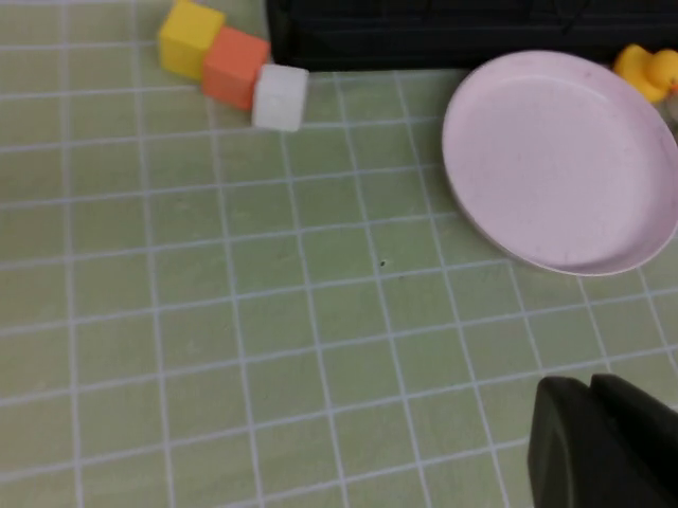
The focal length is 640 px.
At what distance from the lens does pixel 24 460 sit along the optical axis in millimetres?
356

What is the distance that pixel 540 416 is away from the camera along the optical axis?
11.0 centimetres

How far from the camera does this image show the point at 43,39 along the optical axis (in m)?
0.459

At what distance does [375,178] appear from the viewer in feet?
1.501

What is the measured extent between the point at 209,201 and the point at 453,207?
17.2cm

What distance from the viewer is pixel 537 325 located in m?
0.436

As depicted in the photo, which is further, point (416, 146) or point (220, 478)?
point (416, 146)

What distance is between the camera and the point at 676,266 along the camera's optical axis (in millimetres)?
471

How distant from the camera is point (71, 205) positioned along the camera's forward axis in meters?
0.415

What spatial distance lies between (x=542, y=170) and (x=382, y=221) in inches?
5.30

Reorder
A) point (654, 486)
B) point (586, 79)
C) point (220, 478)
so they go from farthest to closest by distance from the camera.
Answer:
point (586, 79)
point (220, 478)
point (654, 486)

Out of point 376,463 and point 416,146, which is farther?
point 416,146

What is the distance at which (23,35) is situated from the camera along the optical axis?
458 millimetres

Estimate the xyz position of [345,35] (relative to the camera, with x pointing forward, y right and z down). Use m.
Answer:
(0.463, 0.008, -0.165)

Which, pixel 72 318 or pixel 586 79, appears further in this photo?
pixel 586 79

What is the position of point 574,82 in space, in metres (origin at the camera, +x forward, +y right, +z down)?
(0.518, 0.192, -0.146)

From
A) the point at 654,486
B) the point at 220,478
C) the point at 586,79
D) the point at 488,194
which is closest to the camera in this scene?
the point at 654,486

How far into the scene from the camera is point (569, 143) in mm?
497

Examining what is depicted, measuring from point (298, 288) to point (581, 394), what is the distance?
322 mm

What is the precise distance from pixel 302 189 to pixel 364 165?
5.1 centimetres

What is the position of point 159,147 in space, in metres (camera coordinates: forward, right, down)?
(0.440, -0.121, -0.079)

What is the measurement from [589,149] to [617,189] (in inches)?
1.49

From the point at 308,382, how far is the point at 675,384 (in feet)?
0.819
